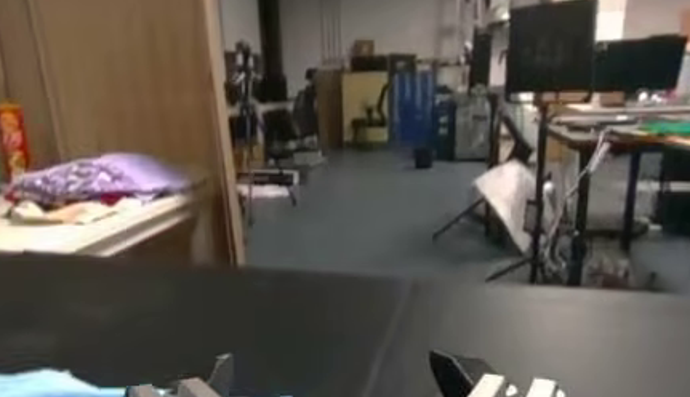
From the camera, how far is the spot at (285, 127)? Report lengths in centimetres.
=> Approx. 587.7 centimetres.
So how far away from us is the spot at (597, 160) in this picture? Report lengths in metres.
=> Approx. 1.938 metres.
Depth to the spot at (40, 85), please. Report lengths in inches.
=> Approx. 58.9 inches.
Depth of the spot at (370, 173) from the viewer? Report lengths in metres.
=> Approx. 5.484 metres.
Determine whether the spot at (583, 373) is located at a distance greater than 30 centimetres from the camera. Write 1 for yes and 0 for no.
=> 1
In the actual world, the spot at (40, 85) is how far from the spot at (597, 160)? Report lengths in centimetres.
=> Approx. 184.0 centimetres.
